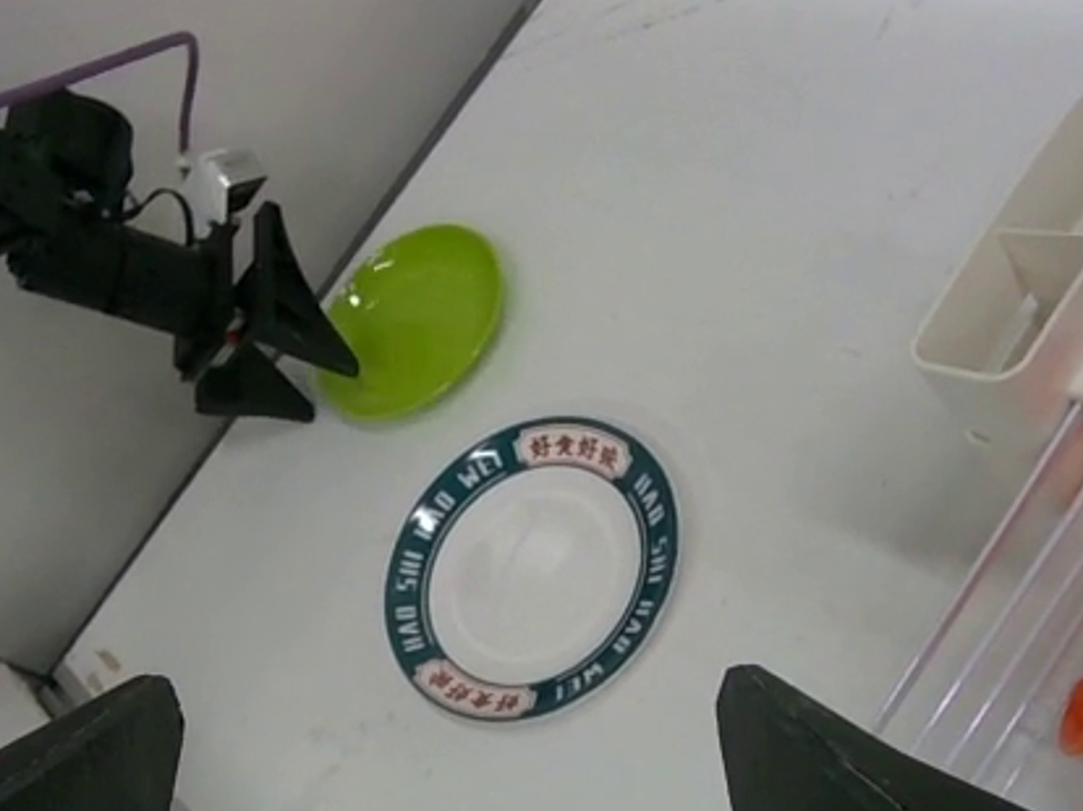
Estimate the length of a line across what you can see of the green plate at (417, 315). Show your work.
Real size ≈ 15.0 cm
Edges: (332, 402), (491, 243)
Size in pixels = √((491 − 332)² + (402 − 243)²) = 225 px
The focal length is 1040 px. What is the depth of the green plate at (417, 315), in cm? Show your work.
Depth = focal length × real size ÷ size in pixels = 1040 × 15.0 ÷ 225 = 69.3 cm
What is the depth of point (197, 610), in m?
0.706
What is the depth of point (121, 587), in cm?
75.8
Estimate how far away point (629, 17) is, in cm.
73.4
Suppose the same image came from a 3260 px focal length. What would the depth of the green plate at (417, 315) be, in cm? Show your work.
Depth = focal length × real size ÷ size in pixels = 3260 × 15.0 ÷ 225 = 217.3 cm
